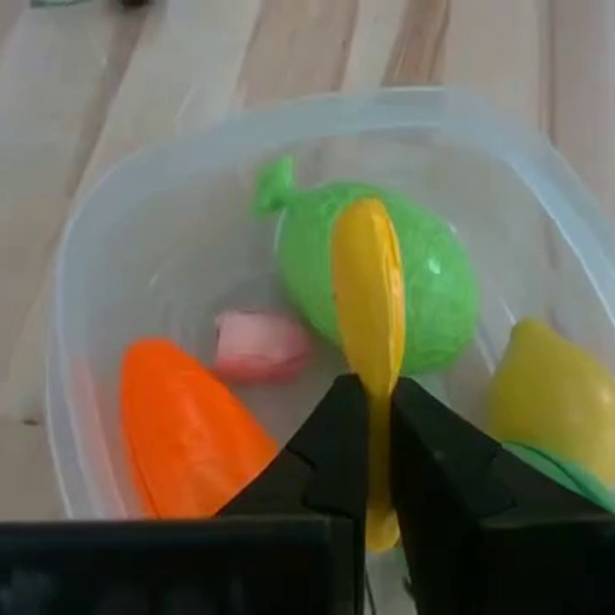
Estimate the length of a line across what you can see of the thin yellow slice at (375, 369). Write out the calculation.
Physical span: about 6.5 cm
Edges: (360, 199), (391, 548)
Span in the image = sqrt((391 - 360)^2 + (548 - 199)^2) = 350 px
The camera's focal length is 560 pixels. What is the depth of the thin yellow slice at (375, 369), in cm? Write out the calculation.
Distance = focal length * physical span / span in the image = 560 * 6.5 / 350 = 10.4 cm
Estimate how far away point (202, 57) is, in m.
0.23
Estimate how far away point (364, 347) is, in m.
0.10
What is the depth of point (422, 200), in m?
0.22
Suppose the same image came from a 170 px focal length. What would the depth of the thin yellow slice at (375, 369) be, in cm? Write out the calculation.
Distance = focal length * physical span / span in the image = 170 * 6.5 / 350 = 3.2 cm
